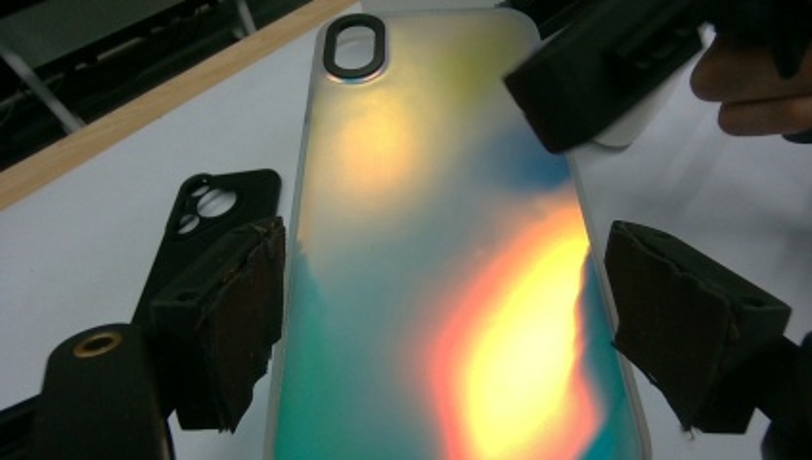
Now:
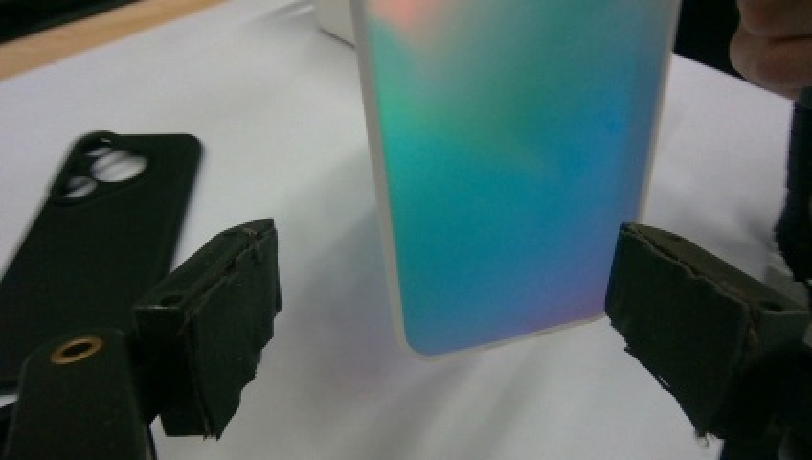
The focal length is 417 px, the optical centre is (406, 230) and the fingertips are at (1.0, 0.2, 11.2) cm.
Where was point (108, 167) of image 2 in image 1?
[207, 204]
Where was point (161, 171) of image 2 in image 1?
[248, 204]
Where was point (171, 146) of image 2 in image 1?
[255, 181]
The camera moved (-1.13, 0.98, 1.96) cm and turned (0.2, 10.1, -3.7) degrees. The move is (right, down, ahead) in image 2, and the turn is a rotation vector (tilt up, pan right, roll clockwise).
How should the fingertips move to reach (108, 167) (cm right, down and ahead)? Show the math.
Match in image 1: (207, 204)
Lens distortion: small
With the camera's turn undone = (207, 204) rotated by (-0.2, -10.1, 3.7) degrees = (110, 186)
Parallax in y = 186 - 167 = 19 px
Pixels from centre = 186 - 230 = -44 px
Depth = (focal length * move down - pixels from centre * move ahead) / parallax = (417 * 0.98 - (-44) * 1.96) / 19 = (408.66 - (-86.24)) / 19 = 494.9 / 19 = 26.0 cm
Right of the camera ≈ -18.8 cm
Down from the camera ≈ -4.0 cm
Offset = (right, down, depth) - fingertips = (-18.8, -4.0, 26.0) - (1.0, 0.2, 11.2) = (-19.8, -4.2, 14.8) cm
Would the fingertips close on that exact spot? no
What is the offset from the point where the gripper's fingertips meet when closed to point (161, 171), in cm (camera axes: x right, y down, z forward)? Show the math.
Match in image 1: (248, 204)
Lens distortion: small
With the camera's turn undone = (248, 204) rotated by (-0.2, -10.1, 3.7) degrees = (159, 190)
Parallax in y = 190 - 171 = 19 px
Pixels from centre = 190 - 230 = -40 px
Depth = (focal length * move down - pixels from centre * move ahead) / parallax = (417 * 0.98 - (-40) * 1.96) / 19 = (408.66 - (-78.4)) / 19 = 487.06 / 19 = 25.6 cm
Right of the camera = (x - centre x) * depth / focal length = (161 - 406) * 25.6 / 417 = -15.0 cm
Down from the camera = (y - centre y) * depth / focal length = (171 - 230) * 25.6 / 417 = -3.6 cm
Offset = (right, down, depth) - fingertips = (-15.0, -3.6, 25.6) - (1.0, 0.2, 11.2) = (-16.0, -3.8, 14.4) cm
Would the fingertips close on that exact spot? no
